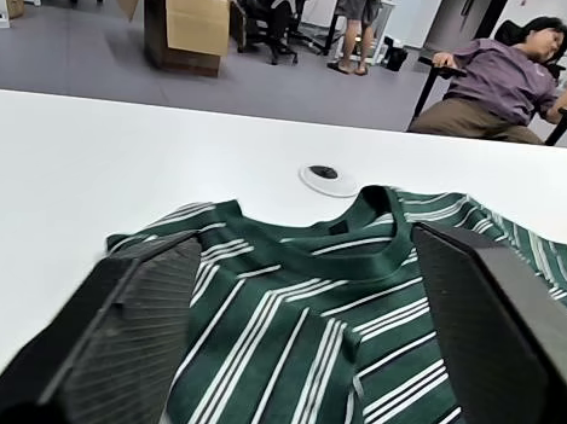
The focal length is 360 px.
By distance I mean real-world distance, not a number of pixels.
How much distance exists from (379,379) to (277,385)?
0.057 meters

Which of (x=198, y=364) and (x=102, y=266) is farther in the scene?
(x=198, y=364)

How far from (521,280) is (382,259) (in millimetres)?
199

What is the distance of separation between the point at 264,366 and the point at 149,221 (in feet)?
0.462

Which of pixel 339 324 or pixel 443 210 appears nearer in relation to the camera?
pixel 339 324

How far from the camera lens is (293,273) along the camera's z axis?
23.5 centimetres

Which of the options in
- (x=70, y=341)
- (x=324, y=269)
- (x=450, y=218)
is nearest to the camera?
(x=70, y=341)

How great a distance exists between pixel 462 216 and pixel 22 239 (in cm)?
35.9

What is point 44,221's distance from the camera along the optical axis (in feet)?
0.780

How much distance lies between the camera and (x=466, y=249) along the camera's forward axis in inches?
2.87

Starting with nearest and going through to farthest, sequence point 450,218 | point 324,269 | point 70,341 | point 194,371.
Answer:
point 70,341 → point 194,371 → point 324,269 → point 450,218

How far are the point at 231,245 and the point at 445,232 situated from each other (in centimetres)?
16.7

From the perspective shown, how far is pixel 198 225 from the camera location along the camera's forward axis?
24.6 cm

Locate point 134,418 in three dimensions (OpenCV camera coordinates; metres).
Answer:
(-0.026, 0.036, 0.063)

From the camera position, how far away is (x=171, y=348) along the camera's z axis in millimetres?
79

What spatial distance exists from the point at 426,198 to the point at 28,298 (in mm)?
345

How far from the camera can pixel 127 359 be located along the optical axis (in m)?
0.062

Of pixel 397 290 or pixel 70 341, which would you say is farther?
pixel 397 290

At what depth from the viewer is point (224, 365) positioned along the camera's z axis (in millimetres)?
170

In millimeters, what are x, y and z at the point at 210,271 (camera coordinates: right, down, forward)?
(-42, 35, 211)

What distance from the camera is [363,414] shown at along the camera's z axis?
0.170 m

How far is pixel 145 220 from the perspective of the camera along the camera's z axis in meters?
0.262

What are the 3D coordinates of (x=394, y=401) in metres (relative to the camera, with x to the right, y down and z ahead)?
(0.055, 0.095, 0.180)
